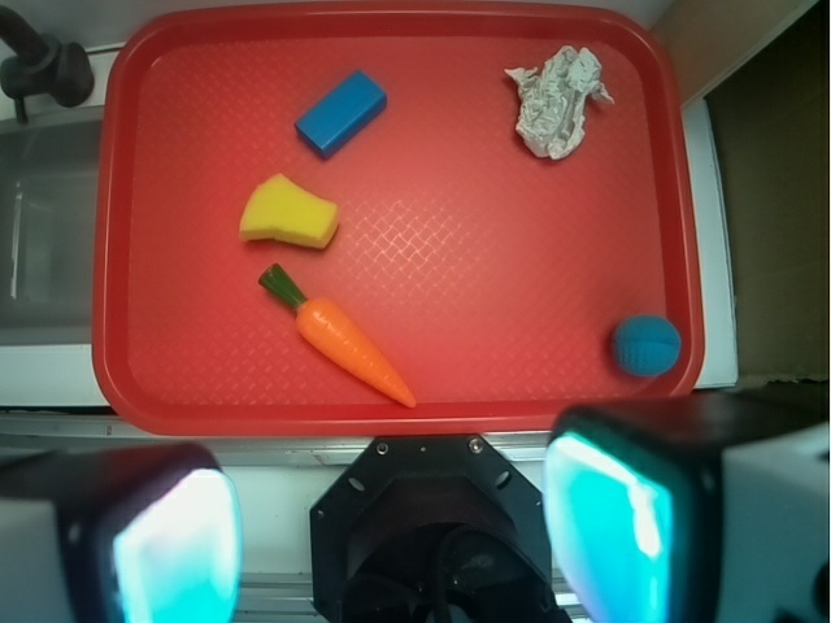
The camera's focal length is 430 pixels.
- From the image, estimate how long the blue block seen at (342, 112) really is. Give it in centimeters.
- 6.5 cm.
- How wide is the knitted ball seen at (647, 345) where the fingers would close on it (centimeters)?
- 4.0 cm.
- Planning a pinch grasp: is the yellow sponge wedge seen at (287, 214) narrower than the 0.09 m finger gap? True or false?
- True.
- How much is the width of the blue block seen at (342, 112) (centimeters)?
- 3.3 cm.
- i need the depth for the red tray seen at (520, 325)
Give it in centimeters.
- 29.3 cm.
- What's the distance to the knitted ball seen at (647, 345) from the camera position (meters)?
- 0.258 m.
